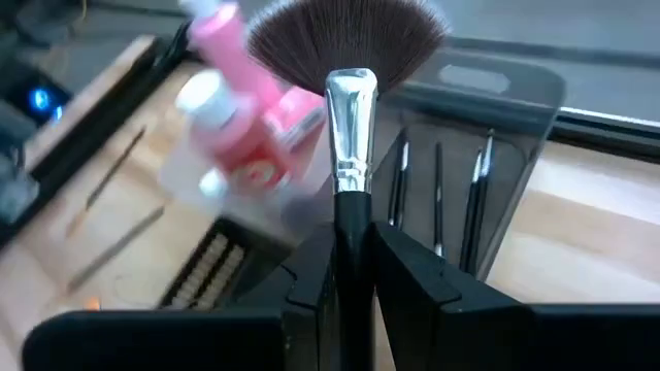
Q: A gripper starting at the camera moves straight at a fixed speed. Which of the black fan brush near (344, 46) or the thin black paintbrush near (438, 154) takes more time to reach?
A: The thin black paintbrush
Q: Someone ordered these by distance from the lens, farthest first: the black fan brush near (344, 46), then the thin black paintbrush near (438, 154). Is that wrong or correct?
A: Wrong
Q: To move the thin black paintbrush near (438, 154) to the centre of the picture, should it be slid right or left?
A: Left
